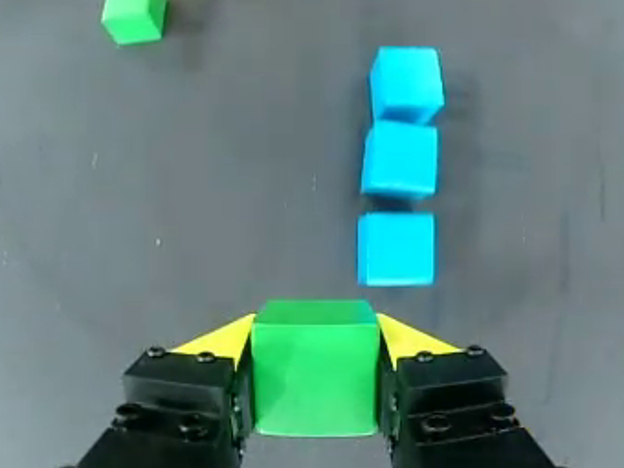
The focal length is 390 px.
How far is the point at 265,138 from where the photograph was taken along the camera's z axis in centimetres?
19.5

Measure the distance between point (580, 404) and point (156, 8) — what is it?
35.4cm

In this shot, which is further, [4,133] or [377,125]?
[4,133]

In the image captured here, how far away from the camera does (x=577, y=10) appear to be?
0.656 ft

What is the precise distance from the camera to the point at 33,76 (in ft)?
0.643

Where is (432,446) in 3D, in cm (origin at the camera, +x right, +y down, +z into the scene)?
(2.1, 3.9, 6.0)

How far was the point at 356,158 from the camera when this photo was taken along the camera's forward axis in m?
0.194

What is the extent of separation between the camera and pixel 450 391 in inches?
2.58

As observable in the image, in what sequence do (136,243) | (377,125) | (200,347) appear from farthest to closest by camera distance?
1. (136,243)
2. (377,125)
3. (200,347)

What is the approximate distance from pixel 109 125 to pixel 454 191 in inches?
7.68

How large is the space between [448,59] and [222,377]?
0.669 feet

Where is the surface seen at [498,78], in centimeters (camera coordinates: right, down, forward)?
(11.0, -9.0, 19.7)

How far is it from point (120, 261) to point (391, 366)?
0.541ft

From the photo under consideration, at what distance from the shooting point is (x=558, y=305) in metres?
0.190

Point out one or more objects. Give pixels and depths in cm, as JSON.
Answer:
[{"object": "blue cubes", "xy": [401, 162], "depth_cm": 16.6}, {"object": "green cube", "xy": [314, 378], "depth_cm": 8.3}, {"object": "table", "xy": [136, 213], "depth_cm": 19.2}]

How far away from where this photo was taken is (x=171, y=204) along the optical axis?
7.58 inches

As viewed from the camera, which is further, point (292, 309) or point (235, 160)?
point (235, 160)

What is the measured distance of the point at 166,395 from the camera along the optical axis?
0.068 meters
